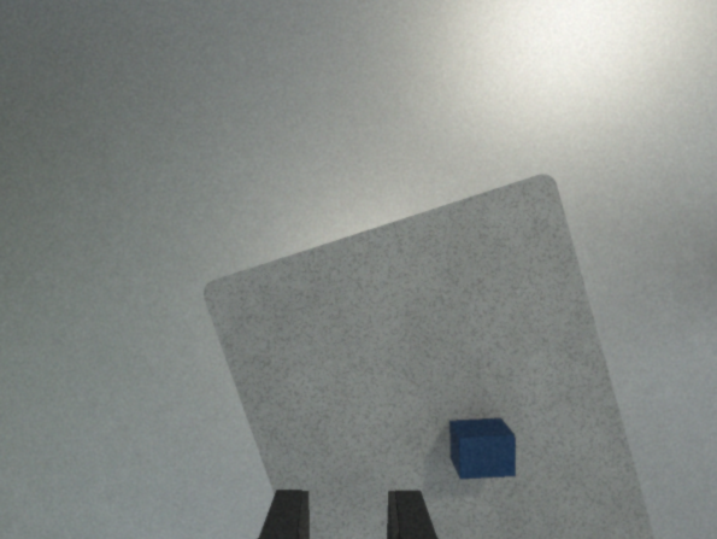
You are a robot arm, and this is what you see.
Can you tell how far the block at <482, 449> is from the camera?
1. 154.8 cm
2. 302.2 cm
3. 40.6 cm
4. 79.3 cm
3
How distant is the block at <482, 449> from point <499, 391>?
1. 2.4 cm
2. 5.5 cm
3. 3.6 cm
2
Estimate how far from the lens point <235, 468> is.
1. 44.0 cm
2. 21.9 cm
1
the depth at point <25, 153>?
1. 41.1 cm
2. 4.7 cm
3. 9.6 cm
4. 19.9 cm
1
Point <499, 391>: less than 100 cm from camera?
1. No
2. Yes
2
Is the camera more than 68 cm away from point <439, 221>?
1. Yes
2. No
2
